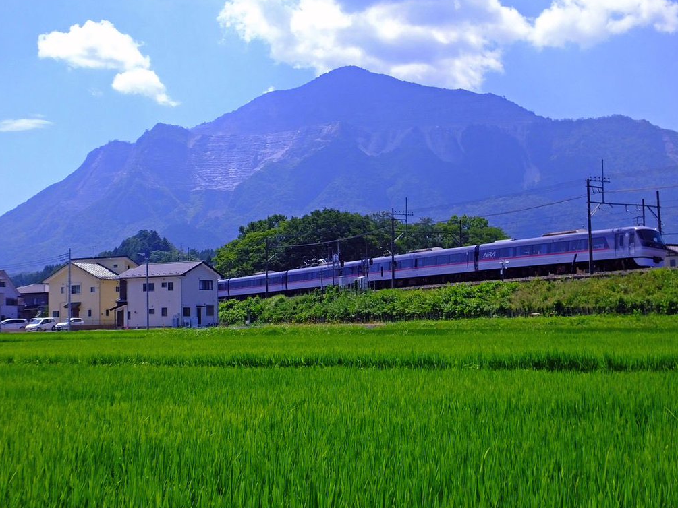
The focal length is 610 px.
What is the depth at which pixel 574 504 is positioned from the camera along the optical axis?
2.60 metres

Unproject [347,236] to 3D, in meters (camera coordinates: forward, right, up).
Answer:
(79.50, 1.05, 2.23)

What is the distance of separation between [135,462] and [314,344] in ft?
40.4

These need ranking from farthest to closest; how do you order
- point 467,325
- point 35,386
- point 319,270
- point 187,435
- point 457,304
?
point 319,270
point 457,304
point 467,325
point 35,386
point 187,435

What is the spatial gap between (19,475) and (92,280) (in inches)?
2213

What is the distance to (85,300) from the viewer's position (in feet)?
184

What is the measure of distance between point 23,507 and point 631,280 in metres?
29.9

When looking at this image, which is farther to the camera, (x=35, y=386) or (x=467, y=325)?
(x=467, y=325)

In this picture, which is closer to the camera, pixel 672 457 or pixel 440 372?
pixel 672 457

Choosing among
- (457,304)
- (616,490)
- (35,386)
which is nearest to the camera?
(616,490)

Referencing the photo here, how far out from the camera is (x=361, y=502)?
2610 mm

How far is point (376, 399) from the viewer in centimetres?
570

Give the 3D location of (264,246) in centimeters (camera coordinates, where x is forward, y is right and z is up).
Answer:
(7609, -936, 87)

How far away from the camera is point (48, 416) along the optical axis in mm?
5038

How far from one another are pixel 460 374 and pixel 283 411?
12.7ft

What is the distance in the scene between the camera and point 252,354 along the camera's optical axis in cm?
1293

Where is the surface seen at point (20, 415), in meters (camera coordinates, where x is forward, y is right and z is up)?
(5.24, -2.75, -1.39)

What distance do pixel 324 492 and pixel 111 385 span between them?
230 inches

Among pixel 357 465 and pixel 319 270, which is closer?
pixel 357 465

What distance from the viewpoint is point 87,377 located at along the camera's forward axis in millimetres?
8763

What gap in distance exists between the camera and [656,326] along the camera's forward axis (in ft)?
72.8

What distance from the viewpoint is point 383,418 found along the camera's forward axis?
4.64 m

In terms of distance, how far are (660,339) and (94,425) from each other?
12825 millimetres
